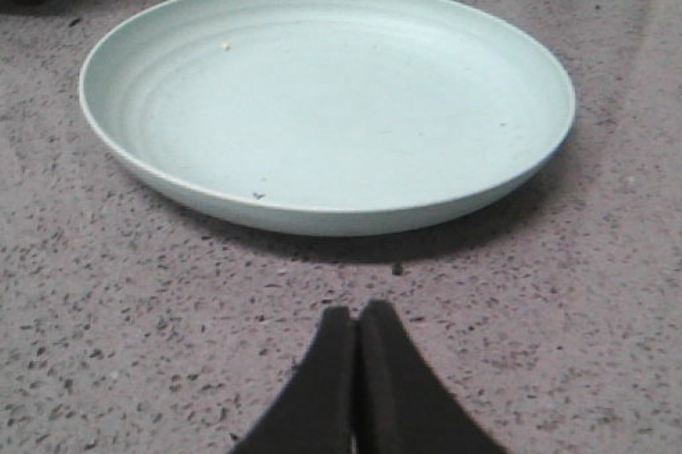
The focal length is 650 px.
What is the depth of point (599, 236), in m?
0.236
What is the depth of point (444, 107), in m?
0.297
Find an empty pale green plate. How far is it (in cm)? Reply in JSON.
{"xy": [329, 98], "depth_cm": 29.8}
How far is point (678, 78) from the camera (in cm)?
34.6
